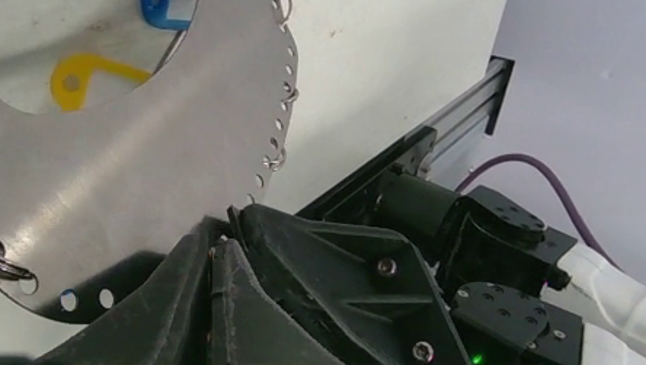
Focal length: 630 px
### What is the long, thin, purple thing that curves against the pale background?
It looks like a cable.

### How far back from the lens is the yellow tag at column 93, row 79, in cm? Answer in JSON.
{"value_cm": 21.5}

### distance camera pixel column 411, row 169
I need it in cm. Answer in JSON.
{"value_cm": 55.6}

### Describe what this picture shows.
A black robotic gripper is at a flat grey metal plate with small rings through holes along its edge, with yellow and blue items beside it on a pale surface.

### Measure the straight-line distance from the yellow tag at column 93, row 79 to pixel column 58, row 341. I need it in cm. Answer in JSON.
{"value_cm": 11.4}

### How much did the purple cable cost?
Can't tell from the photo.

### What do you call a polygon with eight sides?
An octagon

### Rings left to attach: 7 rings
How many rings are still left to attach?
There are 7 rings left to attach.

